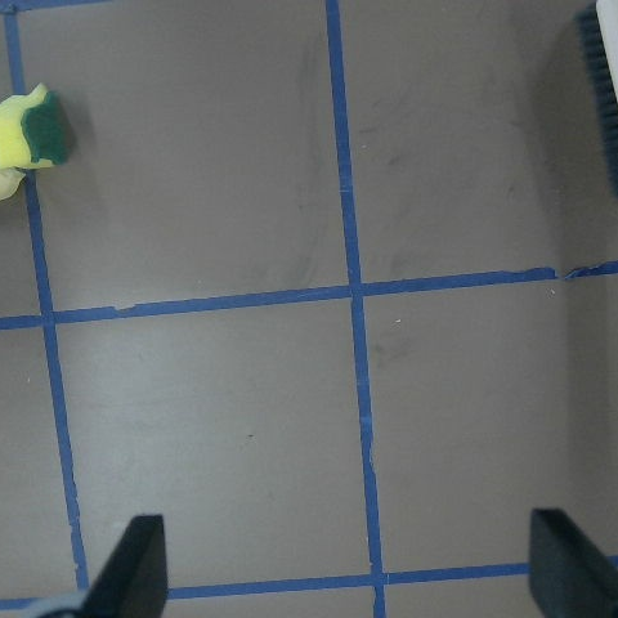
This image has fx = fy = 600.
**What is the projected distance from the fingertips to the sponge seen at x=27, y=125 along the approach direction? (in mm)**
264 mm

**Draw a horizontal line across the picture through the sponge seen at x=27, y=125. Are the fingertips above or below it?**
Below

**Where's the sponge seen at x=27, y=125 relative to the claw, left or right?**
Left

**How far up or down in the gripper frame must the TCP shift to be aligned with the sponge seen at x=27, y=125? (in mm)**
Up by 161 mm

